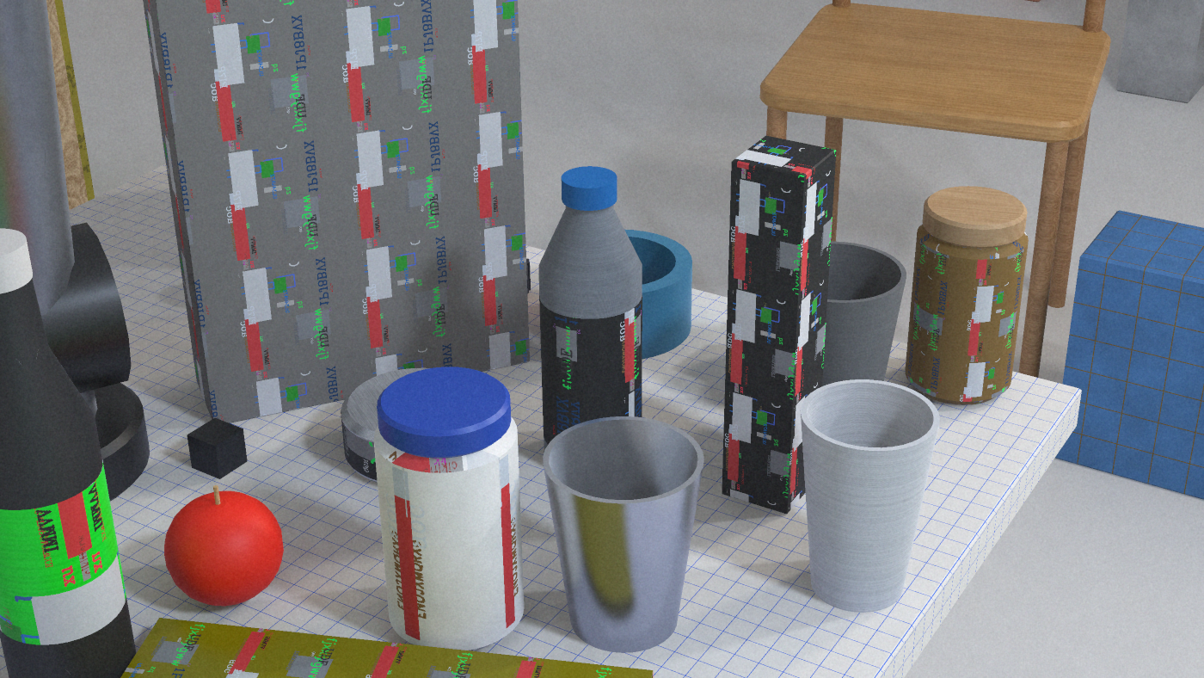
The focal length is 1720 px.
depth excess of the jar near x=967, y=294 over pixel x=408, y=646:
174 mm
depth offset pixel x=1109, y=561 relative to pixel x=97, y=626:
1362 mm
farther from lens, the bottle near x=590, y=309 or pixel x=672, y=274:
pixel x=672, y=274
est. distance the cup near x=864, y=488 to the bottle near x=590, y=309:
189 mm
